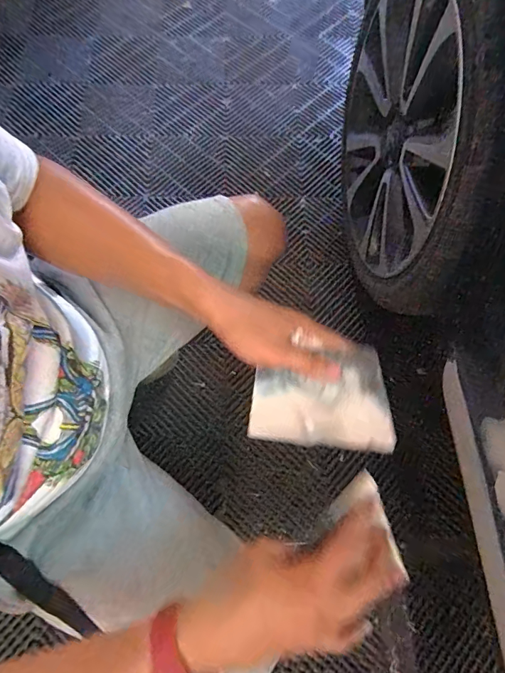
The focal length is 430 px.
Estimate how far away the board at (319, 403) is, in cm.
42.5
